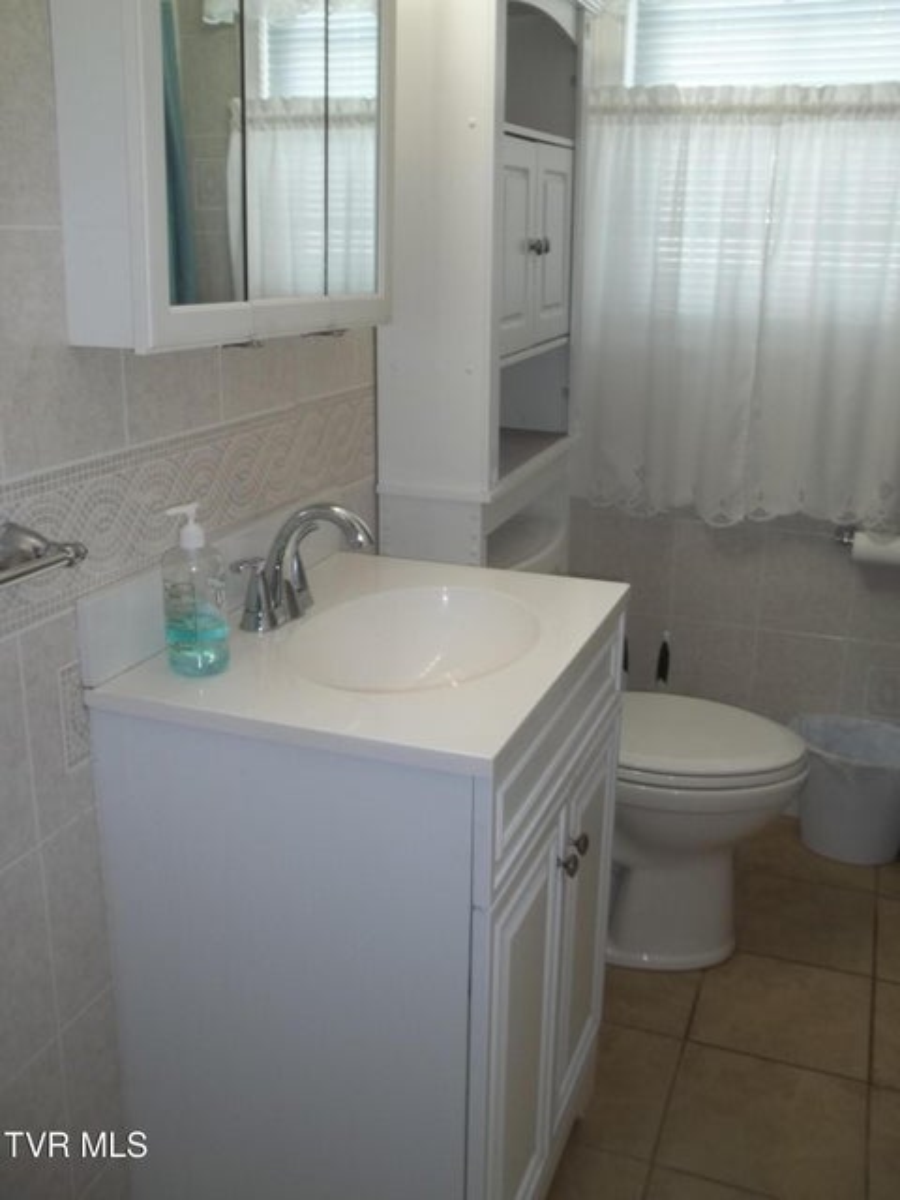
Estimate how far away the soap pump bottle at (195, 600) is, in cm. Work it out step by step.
Edge pixels: (186, 503), (201, 677)
True size ≈ 19.5 cm
Apparent size = √((201 − 186)² + (677 − 503)²) = 175 px
Focal length ≈ 1150 px
Distance = focal length × true size / apparent size = 1150 × 19.5 / 175 = 128.1 cm
